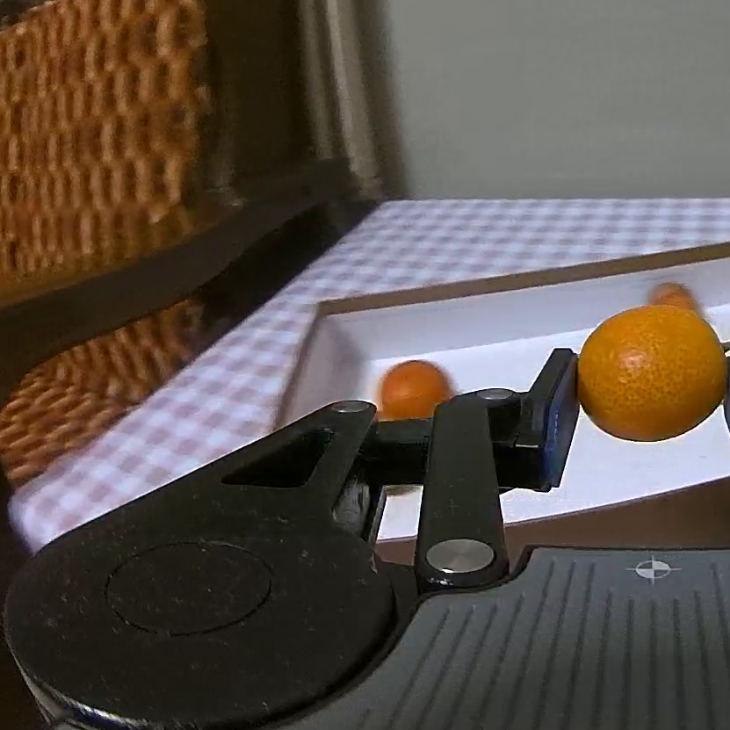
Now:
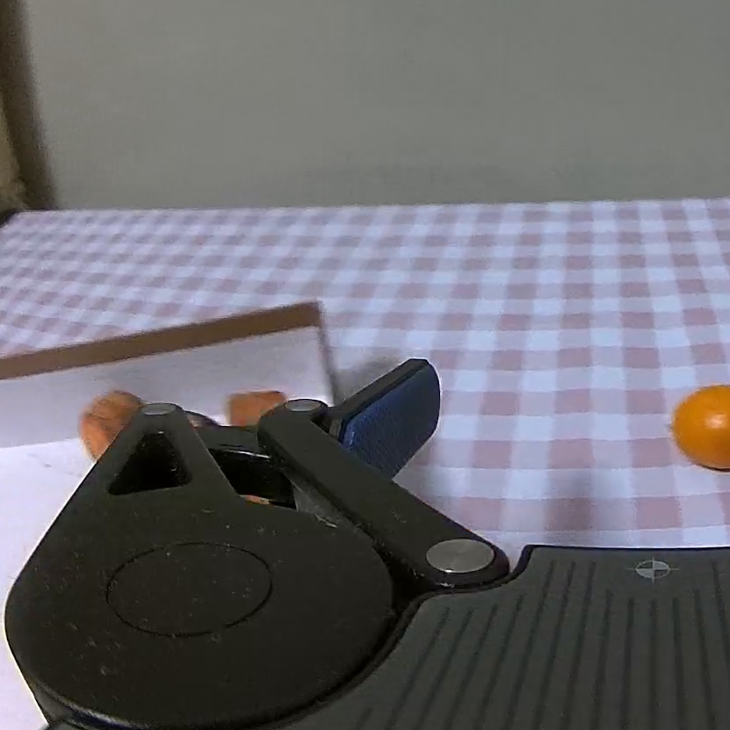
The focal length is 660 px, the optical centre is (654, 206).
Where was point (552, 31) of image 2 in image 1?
out of view
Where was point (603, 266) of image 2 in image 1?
out of view
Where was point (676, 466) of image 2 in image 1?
out of view
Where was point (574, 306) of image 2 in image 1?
out of view
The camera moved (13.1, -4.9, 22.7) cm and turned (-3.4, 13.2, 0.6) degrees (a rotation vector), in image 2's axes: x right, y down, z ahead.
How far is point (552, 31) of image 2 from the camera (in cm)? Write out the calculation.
In image 1: out of view, so can't triangulate
Depth by eye ~ 44.0 cm
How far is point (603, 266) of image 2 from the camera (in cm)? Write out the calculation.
In image 1: out of view, so can't triangulate
Depth by eye ~ 36.5 cm
